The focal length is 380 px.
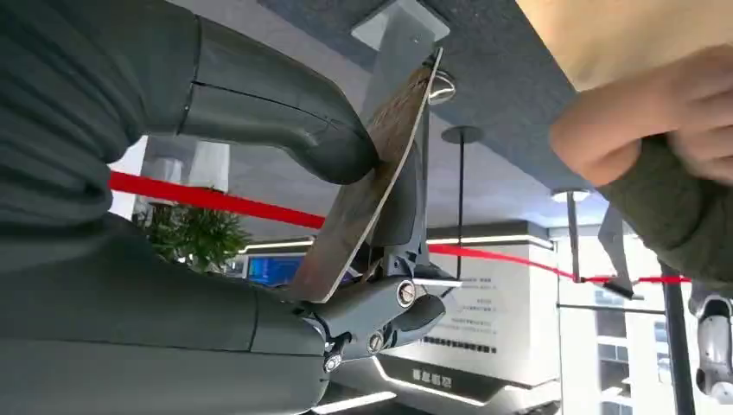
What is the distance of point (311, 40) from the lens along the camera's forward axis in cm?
172.4

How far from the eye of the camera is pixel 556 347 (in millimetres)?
5365

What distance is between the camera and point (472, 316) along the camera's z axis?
5527mm

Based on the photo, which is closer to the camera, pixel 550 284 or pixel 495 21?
pixel 495 21

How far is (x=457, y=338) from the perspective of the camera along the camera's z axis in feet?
18.284

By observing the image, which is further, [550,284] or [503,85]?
[550,284]

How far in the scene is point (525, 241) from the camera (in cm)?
546.2

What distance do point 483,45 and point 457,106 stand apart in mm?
600

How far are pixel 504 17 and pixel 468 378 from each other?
5168mm

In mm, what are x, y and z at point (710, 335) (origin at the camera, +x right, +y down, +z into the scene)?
(1289, 472, 1389)

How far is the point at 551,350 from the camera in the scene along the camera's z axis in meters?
5.293

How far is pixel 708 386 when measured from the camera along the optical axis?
138.4 centimetres

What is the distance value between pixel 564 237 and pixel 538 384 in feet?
7.143

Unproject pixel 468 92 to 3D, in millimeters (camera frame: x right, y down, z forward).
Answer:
(577, -669, 2131)

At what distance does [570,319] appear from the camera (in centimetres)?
534.8

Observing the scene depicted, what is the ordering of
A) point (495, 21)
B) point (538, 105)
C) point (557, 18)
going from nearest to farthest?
point (557, 18), point (495, 21), point (538, 105)

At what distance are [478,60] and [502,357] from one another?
4.659 meters

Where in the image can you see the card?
[367, 186]
